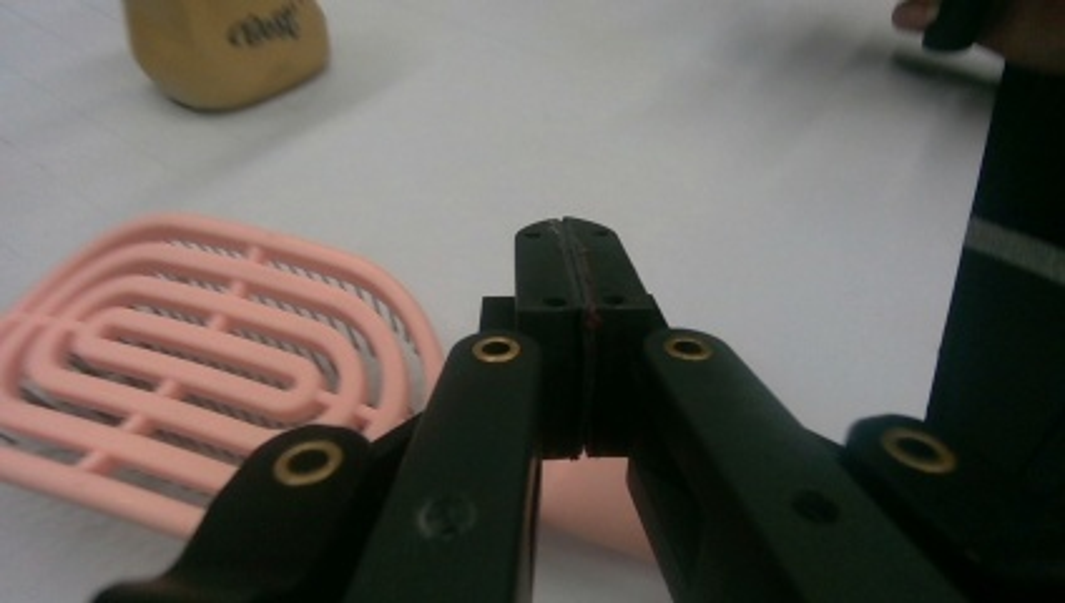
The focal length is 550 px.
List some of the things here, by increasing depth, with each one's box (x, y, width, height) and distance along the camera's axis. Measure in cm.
pink plastic hair brush: [0, 216, 442, 319]; 12.5 cm
yellow cup: [123, 0, 206, 111]; 22.5 cm

